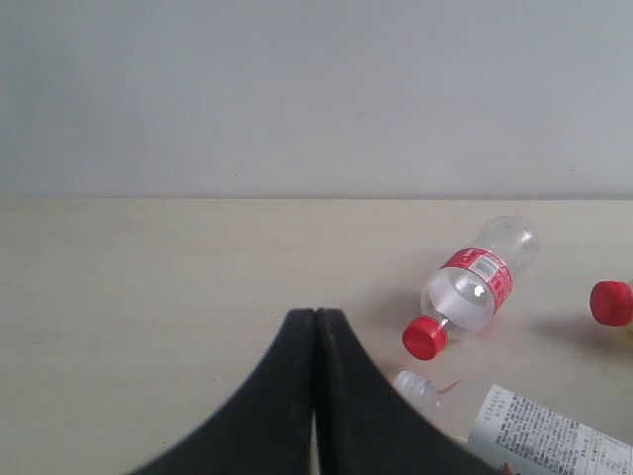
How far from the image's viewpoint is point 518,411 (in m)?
0.291

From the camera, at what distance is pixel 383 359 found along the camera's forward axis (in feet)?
1.377

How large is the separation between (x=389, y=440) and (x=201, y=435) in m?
0.025

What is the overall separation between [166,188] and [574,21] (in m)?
0.581

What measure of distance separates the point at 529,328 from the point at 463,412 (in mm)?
135

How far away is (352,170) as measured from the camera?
70.2 cm

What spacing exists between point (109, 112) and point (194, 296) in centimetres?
29.6

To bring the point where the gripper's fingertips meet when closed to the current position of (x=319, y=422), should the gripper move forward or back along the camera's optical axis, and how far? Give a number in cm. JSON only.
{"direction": "back", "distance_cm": 2.1}

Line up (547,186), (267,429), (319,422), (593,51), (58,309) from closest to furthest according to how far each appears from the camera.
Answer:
(267,429)
(319,422)
(58,309)
(593,51)
(547,186)

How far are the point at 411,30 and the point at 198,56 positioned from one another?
0.879 feet

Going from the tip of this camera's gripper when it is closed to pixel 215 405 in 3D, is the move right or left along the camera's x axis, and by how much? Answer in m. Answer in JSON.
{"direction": "left", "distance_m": 0.077}

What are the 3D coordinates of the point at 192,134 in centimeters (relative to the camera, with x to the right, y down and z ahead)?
(-16.5, -11.0, 65.7)

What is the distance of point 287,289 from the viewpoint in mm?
507

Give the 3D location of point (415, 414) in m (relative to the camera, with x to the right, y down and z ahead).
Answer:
(0.015, 0.030, 0.075)

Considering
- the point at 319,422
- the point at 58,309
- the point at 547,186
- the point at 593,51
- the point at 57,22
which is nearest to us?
the point at 319,422

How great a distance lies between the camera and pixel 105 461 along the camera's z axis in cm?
32.7

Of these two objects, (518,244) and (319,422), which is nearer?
(319,422)

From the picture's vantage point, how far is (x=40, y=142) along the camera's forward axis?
0.651 metres

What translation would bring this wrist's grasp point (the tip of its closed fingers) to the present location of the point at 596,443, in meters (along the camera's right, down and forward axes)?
(0.155, 0.095, 0.154)

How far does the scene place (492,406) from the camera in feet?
0.963

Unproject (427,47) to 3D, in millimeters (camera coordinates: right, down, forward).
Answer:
(144, -213, 623)

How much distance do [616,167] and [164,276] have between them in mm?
659

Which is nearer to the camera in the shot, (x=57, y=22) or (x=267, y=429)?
(x=267, y=429)

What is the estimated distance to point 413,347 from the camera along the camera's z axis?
0.393 meters

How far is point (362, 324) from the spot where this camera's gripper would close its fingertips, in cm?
35.1

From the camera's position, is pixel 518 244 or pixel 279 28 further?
pixel 279 28

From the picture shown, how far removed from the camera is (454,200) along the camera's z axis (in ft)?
2.364
